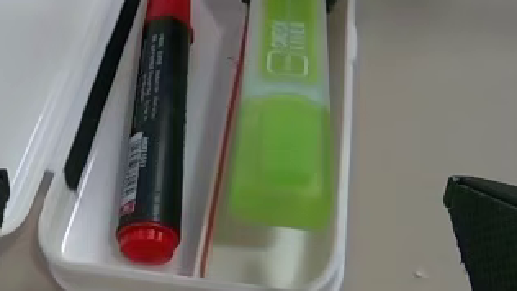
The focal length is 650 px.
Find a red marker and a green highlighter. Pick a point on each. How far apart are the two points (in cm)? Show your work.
Red marker: at (154, 105), depth ~ 22.6 cm
Green highlighter: at (288, 115), depth ~ 18.6 cm
Difference in the image plane ~ 4.1 cm
Depth difference = 22.6 - 18.6 = 4.0 cm
Straight-line distance = sqrt(difference in the image plane**2 + depth difference**2) = sqrt(4.1**2 + 4.0**2) = 5.7 cm
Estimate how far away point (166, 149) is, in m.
0.21
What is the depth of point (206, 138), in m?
0.23
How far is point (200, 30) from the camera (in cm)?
26.2
